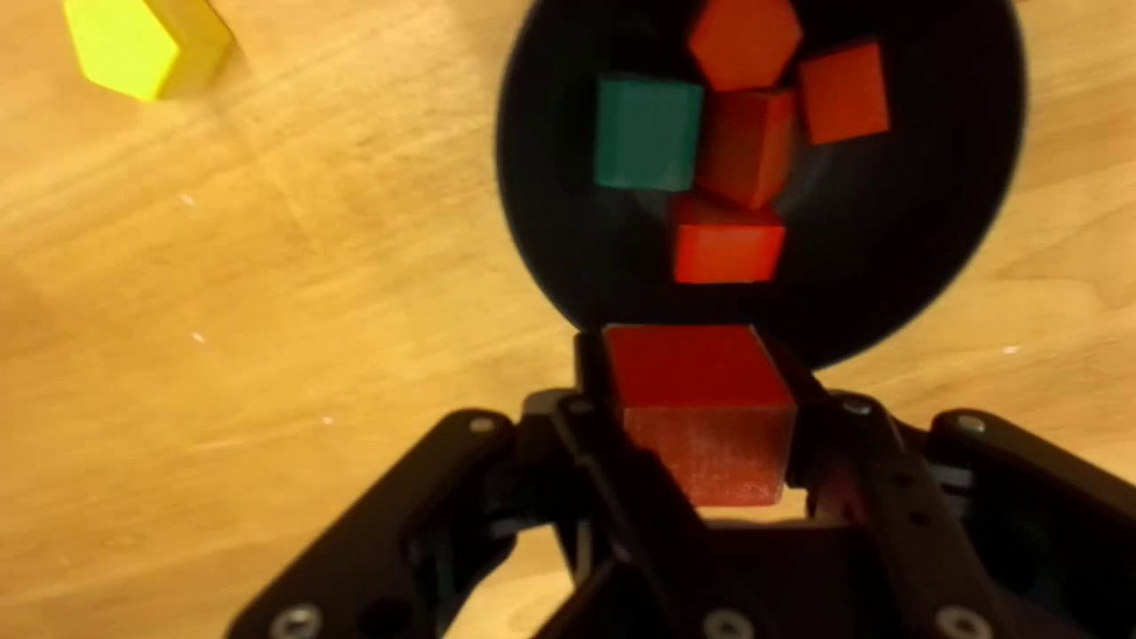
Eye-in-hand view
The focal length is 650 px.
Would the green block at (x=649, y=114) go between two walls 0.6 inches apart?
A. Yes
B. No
B.
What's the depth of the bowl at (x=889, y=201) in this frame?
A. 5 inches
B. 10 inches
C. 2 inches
B.
